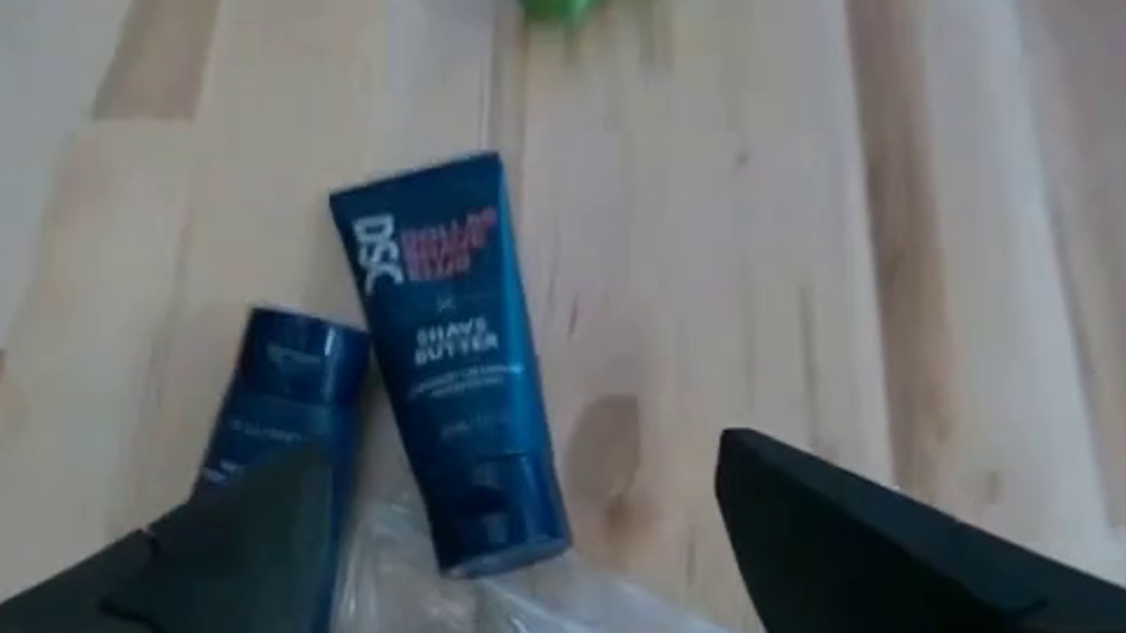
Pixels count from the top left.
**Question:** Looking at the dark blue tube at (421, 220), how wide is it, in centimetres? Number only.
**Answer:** 3.3

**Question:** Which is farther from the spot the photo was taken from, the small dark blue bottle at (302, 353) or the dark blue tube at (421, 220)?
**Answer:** dark blue tube

